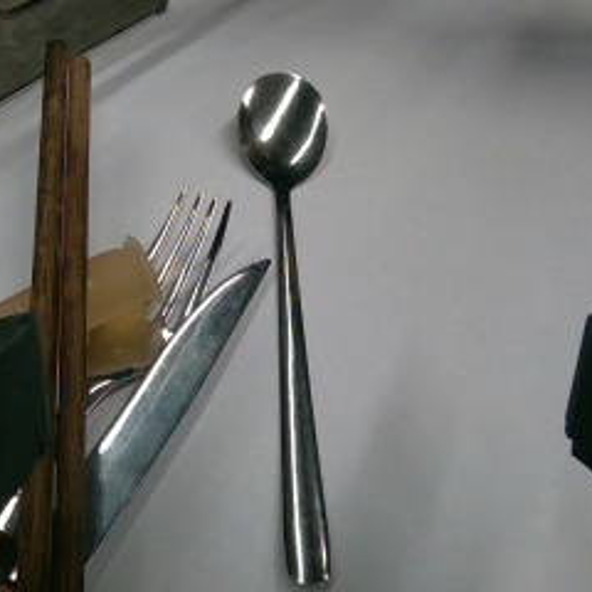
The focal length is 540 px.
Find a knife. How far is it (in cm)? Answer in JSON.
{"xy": [168, 381], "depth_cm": 14.3}
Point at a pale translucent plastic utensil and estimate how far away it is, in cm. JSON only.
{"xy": [107, 297], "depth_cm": 14.3}
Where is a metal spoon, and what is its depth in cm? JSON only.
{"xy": [287, 307], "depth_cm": 16.6}
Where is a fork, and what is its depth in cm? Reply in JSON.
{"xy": [193, 242], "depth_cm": 18.1}
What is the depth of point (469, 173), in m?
0.22
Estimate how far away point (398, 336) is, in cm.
16.6
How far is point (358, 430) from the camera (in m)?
0.14
